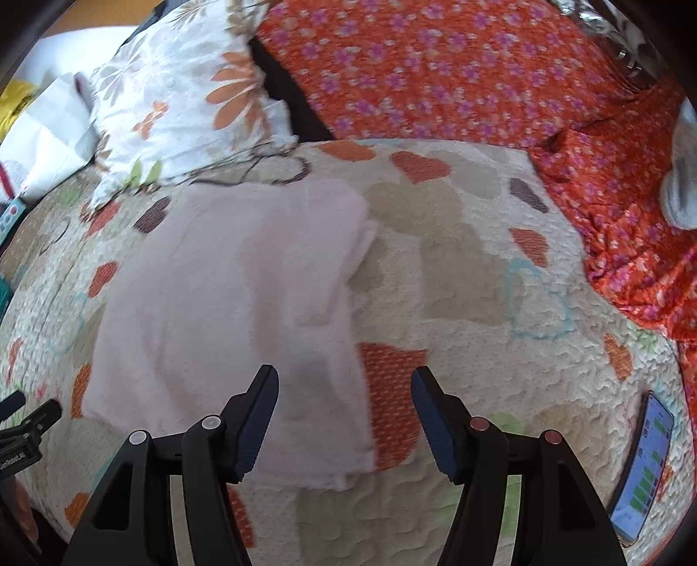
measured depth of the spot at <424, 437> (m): 0.153
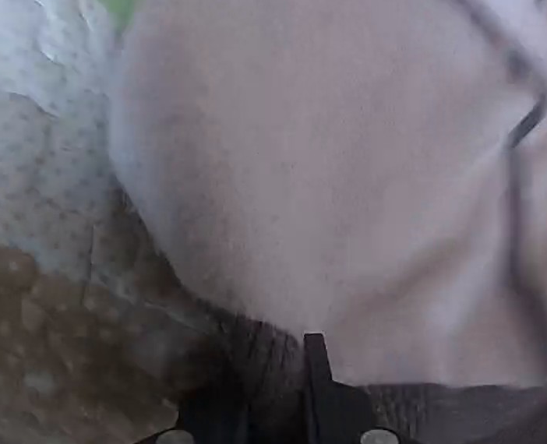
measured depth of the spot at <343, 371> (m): 0.140
